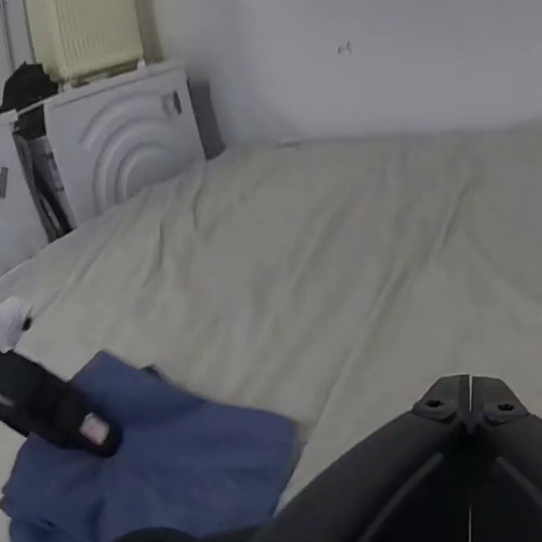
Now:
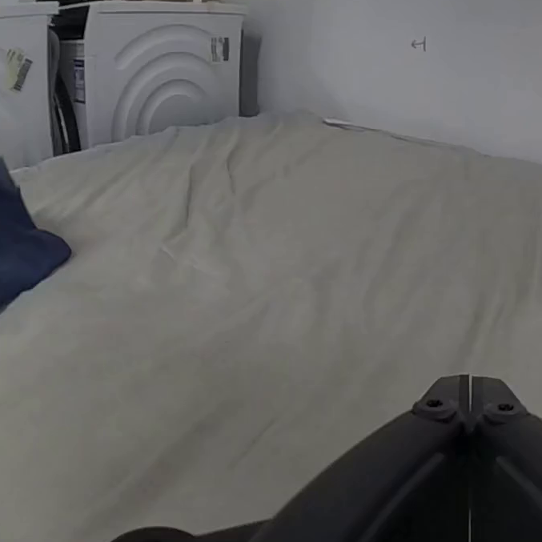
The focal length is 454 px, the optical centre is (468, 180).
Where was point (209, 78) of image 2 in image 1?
[169, 132]
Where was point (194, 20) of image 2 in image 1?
[140, 86]
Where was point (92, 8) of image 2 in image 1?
[46, 105]
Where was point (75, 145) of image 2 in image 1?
[66, 227]
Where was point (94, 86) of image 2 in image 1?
[68, 171]
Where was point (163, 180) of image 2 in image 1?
[139, 237]
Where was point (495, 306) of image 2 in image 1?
[400, 274]
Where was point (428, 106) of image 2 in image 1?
[368, 102]
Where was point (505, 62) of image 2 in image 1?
[424, 43]
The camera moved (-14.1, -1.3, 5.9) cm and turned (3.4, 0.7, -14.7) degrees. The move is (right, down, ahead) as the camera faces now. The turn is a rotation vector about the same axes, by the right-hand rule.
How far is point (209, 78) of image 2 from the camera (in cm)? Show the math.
Match in image 1: (169, 132)
Lens distortion: too large to triangulate
Depth by eye ≈ 121.5 cm
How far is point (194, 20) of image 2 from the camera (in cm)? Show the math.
Match in image 1: (140, 86)
Lens distortion: too large to triangulate
Depth by eye ≈ 110.4 cm
